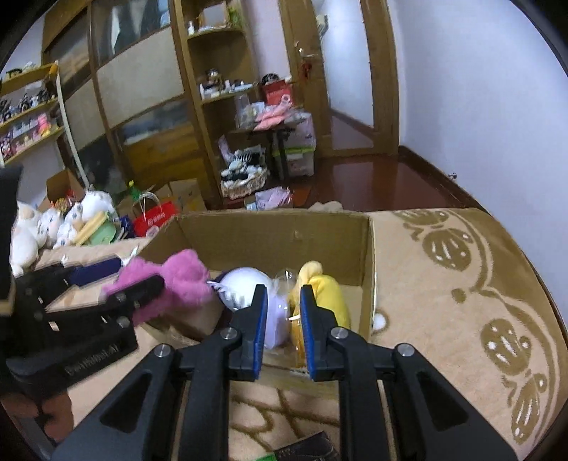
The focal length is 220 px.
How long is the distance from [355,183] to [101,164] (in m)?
2.048

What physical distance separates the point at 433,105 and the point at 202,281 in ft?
5.798

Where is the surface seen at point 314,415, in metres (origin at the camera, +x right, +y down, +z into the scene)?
(0.029, 0.169, 0.153)

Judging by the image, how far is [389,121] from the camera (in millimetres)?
1607

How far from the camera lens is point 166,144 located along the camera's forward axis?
122.4 centimetres

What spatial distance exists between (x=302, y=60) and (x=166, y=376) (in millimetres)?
1899

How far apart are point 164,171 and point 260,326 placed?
5.163 feet

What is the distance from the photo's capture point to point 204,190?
54.87 inches

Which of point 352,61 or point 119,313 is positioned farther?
point 352,61

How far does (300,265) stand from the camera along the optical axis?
0.259 m

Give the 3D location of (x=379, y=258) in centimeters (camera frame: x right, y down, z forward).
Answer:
(13.7, 3.3, 29.0)

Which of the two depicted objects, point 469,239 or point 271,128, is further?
point 271,128

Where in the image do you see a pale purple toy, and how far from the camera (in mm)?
(277, 323), 146 mm

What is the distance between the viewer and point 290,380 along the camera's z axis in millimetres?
127

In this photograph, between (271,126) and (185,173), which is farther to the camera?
(185,173)

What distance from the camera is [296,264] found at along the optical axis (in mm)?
261

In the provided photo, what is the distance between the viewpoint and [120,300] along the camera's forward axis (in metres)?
0.103

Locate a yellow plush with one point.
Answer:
(327,294)

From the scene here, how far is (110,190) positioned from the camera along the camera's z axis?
142.3cm
